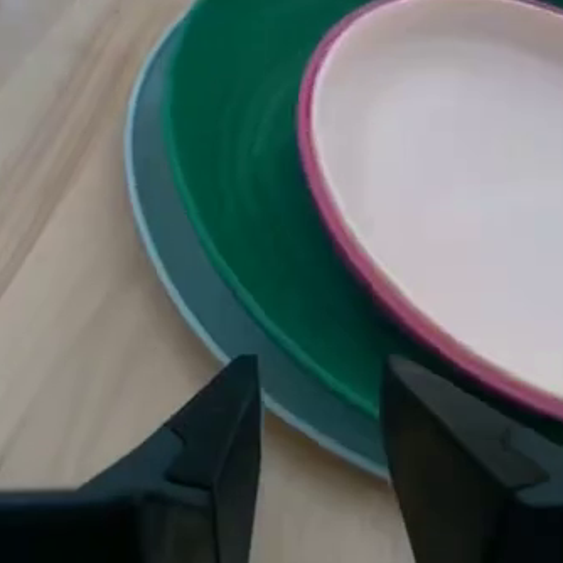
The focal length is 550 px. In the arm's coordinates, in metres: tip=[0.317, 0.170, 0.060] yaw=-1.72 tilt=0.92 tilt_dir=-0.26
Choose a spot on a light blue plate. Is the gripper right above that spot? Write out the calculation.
Light blue plate: pixel (167, 265)
Spot straight below the gripper: (271, 470)
Gap right in the picture ≈ -0.034 m
Gap up in the picture ≈ 0.052 m
Picture right, in the arm's axes = (cos(yaw), sin(yaw)) = (cos(-1.72), sin(-1.72)) = (-0.149, -0.989)
Picture up, in the arm's axes = (-sin(yaw), cos(yaw)) = (0.989, -0.149)
Move = gap right * picture right + gap up * picture up = -0.034 * (-0.149, -0.989) + 0.052 * (0.989, -0.149) = (0.056, 0.026) m
New position = tip + move = (0.317, 0.170) + (0.056, 0.026) = (0.373, 0.196) m
Distance to move = sqrt(0.056^2 + 0.026^2) = 0.062 m
Lined up (within 0.02 m)? 0.062 >= 0.02, so no
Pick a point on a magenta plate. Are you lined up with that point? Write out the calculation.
Magenta plate: pixel (319, 187)
Spot straight below the gripper: (271, 470)
Gap right in the picture ≈ 0.008 m
Gap up in the picture ≈ 0.072 m
Picture right, in the arm's axes = (cos(yaw), sin(yaw)) = (cos(-1.72), sin(-1.72)) = (-0.149, -0.989)
Picture up, in the arm's axes = (-sin(yaw), cos(yaw)) = (0.989, -0.149)
Move = gap right * picture right + gap up * picture up = 0.008 * (-0.149, -0.989) + 0.072 * (0.989, -0.149) = (0.070, -0.019) m
New position = tip + move = (0.317, 0.170) + (0.070, -0.019) = (0.387, 0.151) m
Distance to move = sqrt(0.070^2 + (-0.019)^2) = 0.073 m
Lined up (within 0.02 m)? 0.073 >= 0.02, so no
